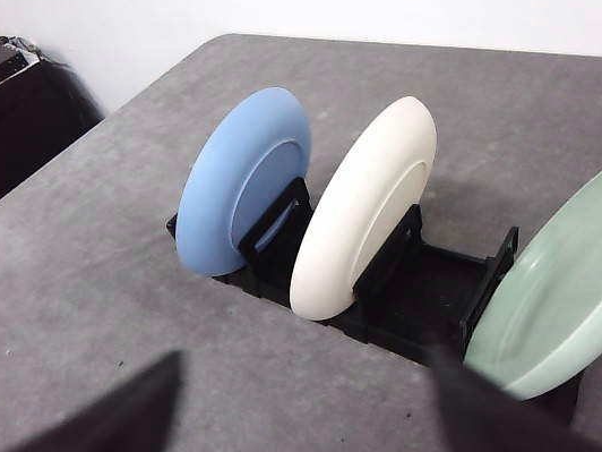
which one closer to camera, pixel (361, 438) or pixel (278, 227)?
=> pixel (361, 438)
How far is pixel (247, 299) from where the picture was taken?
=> 53.6 centimetres
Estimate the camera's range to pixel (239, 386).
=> 46.2 centimetres
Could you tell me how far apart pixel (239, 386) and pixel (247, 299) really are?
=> 10.1 centimetres
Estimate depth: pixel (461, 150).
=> 60.1 centimetres
